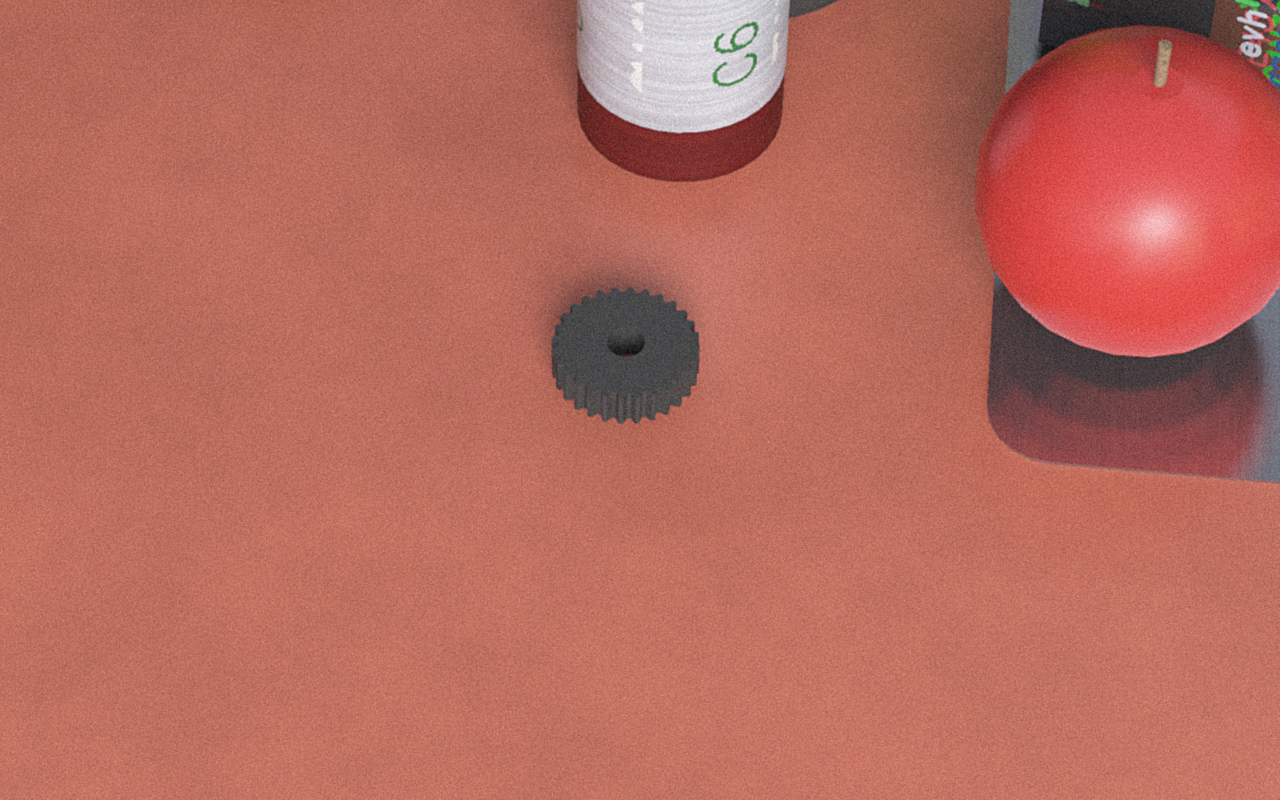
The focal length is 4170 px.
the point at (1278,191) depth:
80.1 cm
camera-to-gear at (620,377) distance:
82.1 cm
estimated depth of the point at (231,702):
77.8 cm
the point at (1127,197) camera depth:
79.2 cm
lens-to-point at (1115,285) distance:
79.8 cm
